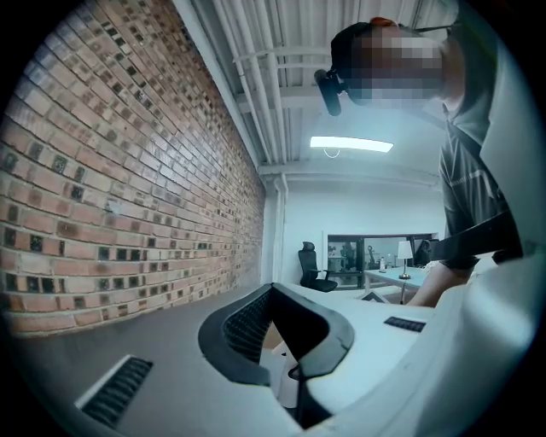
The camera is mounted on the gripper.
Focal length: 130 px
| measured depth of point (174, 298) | 0.56 m |
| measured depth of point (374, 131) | 1.60 m |
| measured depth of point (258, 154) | 2.35 m |
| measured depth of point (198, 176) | 0.80 m |
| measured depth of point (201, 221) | 0.86 m |
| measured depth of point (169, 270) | 0.56 m |
